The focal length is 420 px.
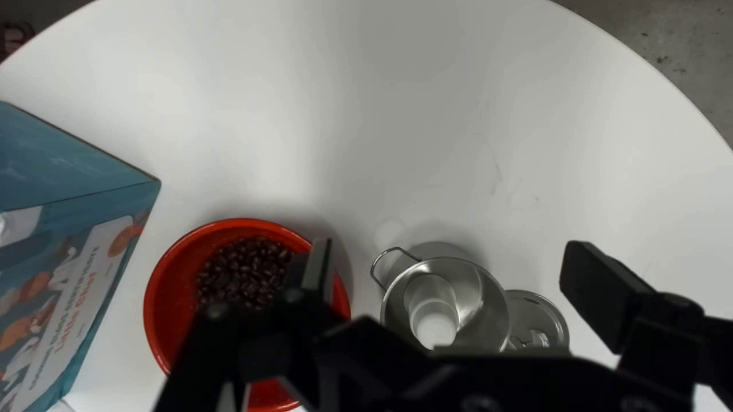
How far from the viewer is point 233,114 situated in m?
0.362

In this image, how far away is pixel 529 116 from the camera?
35.1 centimetres

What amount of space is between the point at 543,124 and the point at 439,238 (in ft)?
0.427

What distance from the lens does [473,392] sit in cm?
7.5

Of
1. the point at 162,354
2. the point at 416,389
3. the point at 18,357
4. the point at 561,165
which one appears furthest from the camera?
the point at 561,165

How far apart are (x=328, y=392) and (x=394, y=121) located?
0.936ft

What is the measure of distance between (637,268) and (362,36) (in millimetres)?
310

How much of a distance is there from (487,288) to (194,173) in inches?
10.89

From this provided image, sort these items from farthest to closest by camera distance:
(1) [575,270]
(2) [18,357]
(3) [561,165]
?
1. (3) [561,165]
2. (2) [18,357]
3. (1) [575,270]

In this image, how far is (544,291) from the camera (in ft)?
1.234

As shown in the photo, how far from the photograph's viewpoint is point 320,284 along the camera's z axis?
4.89 inches

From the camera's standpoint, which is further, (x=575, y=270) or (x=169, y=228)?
(x=169, y=228)

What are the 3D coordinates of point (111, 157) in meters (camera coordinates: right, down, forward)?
(-0.223, -0.043, 0.367)

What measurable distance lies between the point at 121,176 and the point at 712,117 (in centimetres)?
140.4

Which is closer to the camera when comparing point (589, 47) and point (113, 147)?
point (589, 47)

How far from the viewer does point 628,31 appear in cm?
110.1

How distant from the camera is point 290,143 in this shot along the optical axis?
14.31 inches

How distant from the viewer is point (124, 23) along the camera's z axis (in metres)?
0.357

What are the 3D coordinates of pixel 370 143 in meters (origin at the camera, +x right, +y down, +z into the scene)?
(0.004, -0.054, 0.360)

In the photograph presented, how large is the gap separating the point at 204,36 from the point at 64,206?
6.95 inches

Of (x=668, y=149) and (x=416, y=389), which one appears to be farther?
(x=668, y=149)

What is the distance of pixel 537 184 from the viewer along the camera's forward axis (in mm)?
360

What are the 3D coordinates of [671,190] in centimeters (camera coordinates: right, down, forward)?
(25.8, -1.3, 35.5)
